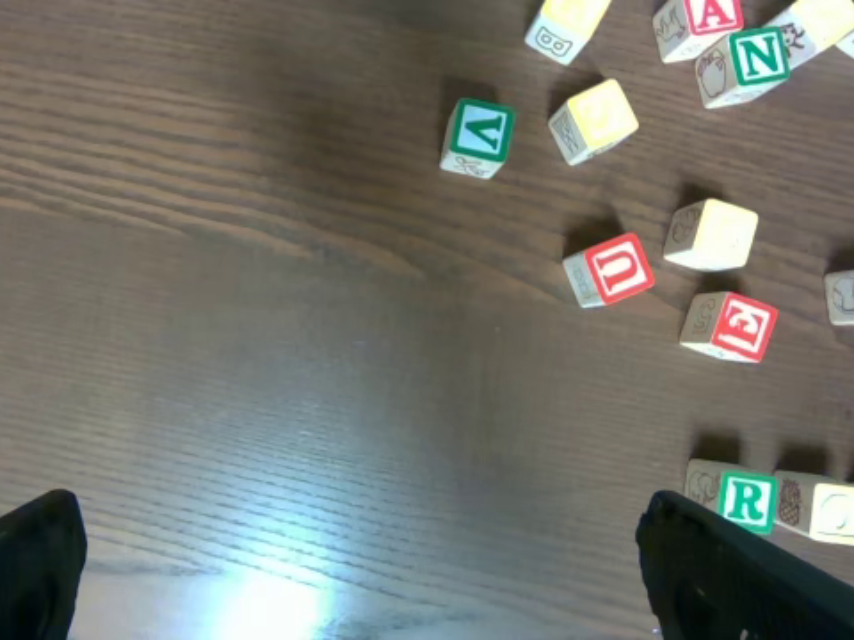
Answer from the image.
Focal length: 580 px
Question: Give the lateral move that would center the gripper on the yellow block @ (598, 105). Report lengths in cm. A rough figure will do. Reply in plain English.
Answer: With respect to the gripper tips, the lateral displacement of the yellow block @ (598, 105) is 13 cm to the right.

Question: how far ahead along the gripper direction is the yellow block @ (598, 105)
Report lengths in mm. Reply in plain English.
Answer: Counting only the direction the gripper points, the yellow block @ (598, 105) is ahead of the jaw tips by 248 mm.

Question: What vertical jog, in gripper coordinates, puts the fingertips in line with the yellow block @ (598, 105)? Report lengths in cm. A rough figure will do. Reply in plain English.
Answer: The gripper's vertical error to the yellow block @ (598, 105), expressed in its own frame, is 4 cm up.

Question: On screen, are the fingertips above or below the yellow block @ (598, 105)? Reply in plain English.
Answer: The fingertips appear below the yellow block @ (598, 105) in the picture.

